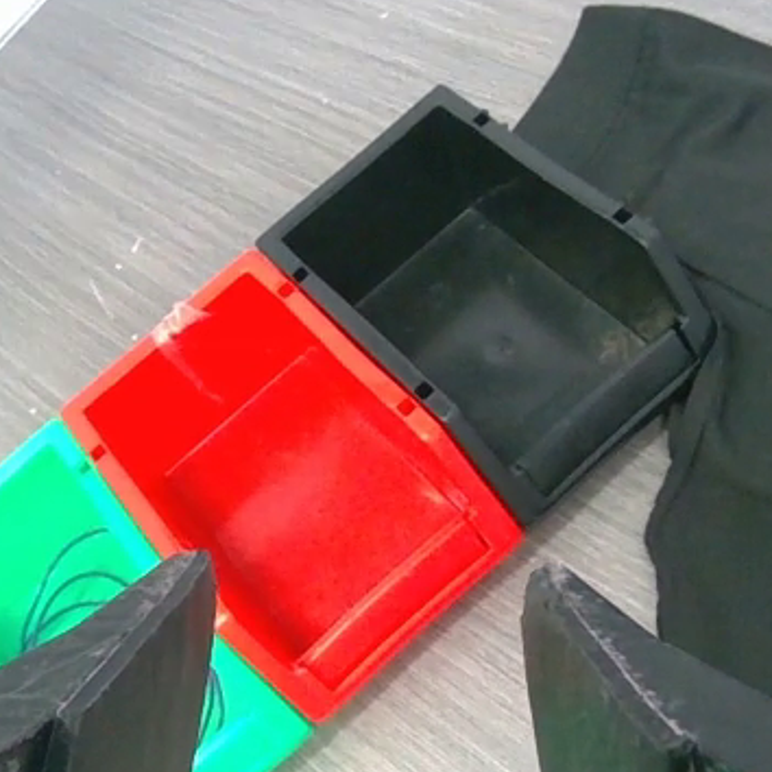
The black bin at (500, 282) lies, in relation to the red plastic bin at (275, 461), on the right side of it in the image.
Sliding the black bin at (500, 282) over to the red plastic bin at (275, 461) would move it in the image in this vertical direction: down.
